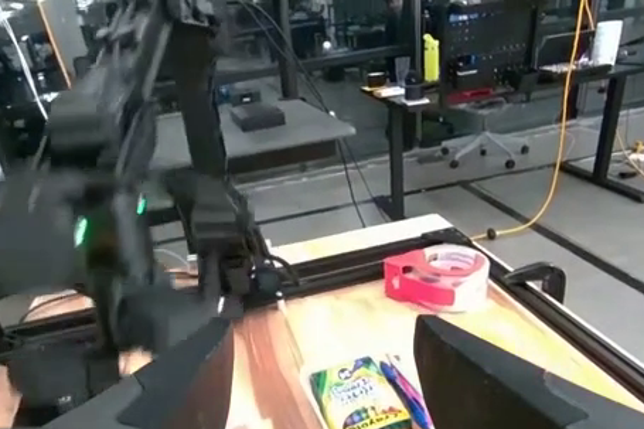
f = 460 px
- Left/right offset of the crayon boxes at (x=370, y=426) with respect to the end effector?
- Right: 6.9 cm
- Along the gripper's forward direction, how far do the fingertips have left to the crayon boxes at (x=370, y=426)?
- 25.4 cm
- What's the gripper-frame vertical offset between the gripper's line and the crayon boxes at (x=370, y=426)?
- Down: 25.1 cm
